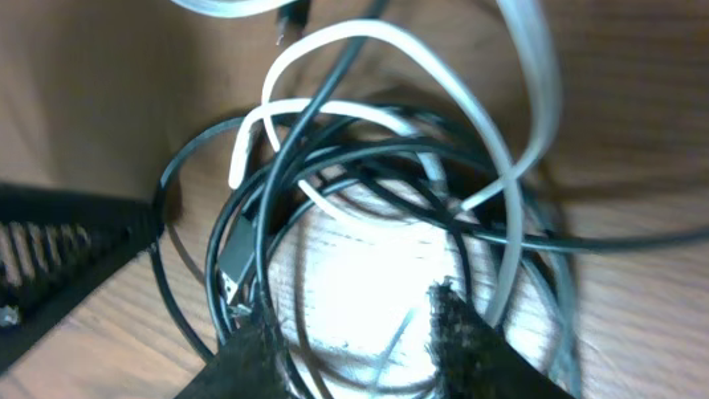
How much distance separates the camera from the surface at [51, 192]?
=> 15 cm
Given the surface at [98, 395] and the surface at [202, 245], return the one closer to the camera.
=> The surface at [202, 245]
The surface at [157, 180] or the surface at [379, 305], farther from camera?
=> The surface at [157, 180]
please estimate depth for the surface at [606, 390]
=> 14 cm
